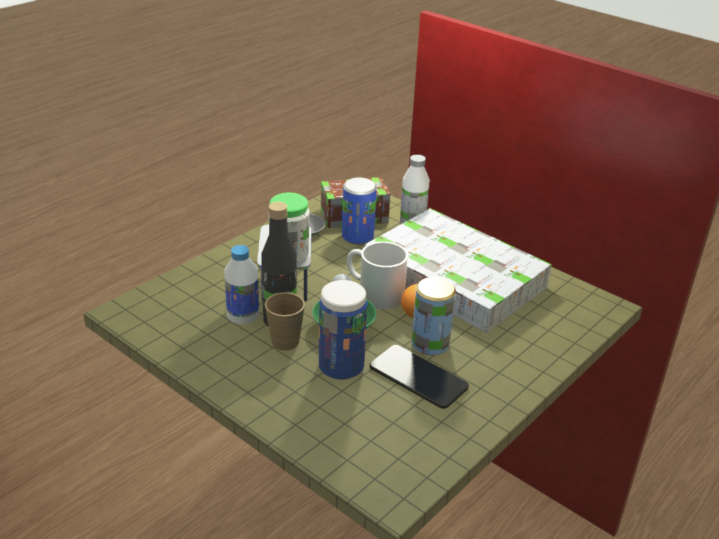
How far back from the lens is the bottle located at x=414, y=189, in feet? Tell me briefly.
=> 5.7 ft or so.
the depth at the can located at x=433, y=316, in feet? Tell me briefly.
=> I'd say 4.7 ft.
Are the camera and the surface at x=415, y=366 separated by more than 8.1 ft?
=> No.
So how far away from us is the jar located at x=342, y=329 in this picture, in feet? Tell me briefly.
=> The camera is 4.4 ft from the jar located at x=342, y=329.
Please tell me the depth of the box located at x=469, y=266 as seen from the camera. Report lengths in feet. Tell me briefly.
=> It's about 5.3 ft away.
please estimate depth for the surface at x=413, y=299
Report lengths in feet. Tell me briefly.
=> Maybe 5.0 ft.
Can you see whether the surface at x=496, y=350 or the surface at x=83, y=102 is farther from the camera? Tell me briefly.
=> My answer is the surface at x=83, y=102.
